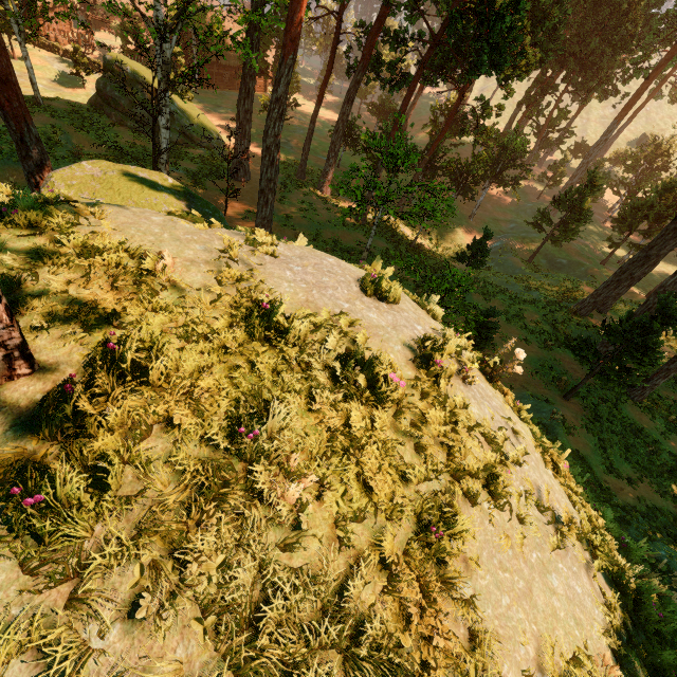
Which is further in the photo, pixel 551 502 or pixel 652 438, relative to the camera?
pixel 652 438

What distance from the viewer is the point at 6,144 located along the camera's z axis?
19.0m

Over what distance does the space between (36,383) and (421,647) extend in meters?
3.45

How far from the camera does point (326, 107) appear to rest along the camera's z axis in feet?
199

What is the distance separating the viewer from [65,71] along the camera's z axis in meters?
36.8

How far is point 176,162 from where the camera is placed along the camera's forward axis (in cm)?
2562

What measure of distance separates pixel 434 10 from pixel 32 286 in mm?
102385

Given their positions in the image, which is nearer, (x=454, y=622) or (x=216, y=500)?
(x=216, y=500)

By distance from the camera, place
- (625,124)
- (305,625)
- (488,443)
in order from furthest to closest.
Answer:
(625,124)
(488,443)
(305,625)

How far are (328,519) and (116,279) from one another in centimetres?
310

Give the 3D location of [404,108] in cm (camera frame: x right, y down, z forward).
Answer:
(430, -1497, 2203)

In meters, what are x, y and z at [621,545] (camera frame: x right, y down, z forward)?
(5.12, 3.74, 6.13)

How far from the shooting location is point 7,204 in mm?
3811

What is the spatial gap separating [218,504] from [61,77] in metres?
51.9

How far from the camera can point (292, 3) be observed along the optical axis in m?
13.6

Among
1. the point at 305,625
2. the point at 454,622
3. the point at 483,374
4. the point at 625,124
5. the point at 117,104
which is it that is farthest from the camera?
the point at 625,124

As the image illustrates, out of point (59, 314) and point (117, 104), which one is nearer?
point (59, 314)

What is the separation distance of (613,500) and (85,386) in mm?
16456

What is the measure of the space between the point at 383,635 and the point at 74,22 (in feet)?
262

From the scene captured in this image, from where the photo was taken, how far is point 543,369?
18.2 m

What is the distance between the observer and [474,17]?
61.4 feet

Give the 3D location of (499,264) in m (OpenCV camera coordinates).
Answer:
(14.91, -6.80, 31.30)

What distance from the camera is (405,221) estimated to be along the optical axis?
3500 centimetres
